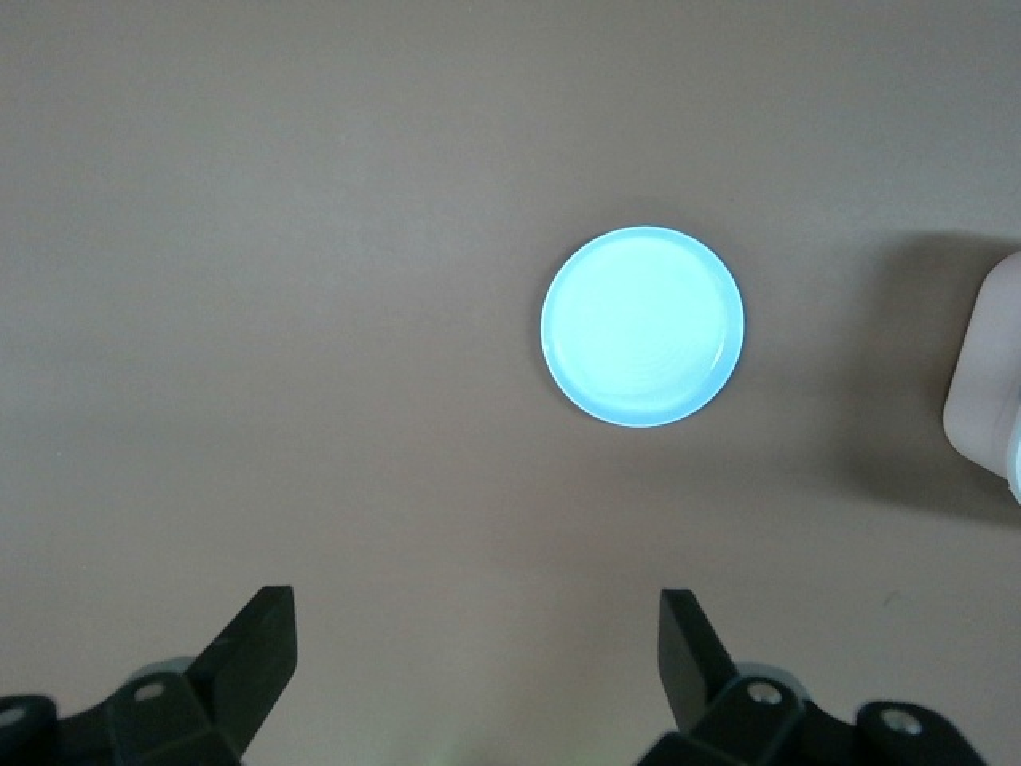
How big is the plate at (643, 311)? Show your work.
Real span ~ 18.6 cm
Opposite edges: (541, 327), (744, 327)
Apparent span = 744 - 541 = 203 px
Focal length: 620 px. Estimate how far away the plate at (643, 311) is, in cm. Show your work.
Depth = focal length * real span / apparent span = 620 * 18.6 / 203 = 56.8 cm
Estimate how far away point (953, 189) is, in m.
0.545
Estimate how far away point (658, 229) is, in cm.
55.7
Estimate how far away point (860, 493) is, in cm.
59.8
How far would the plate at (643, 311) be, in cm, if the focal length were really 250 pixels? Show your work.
Depth = focal length * real span / apparent span = 250 * 18.6 / 203 = 22.9 cm
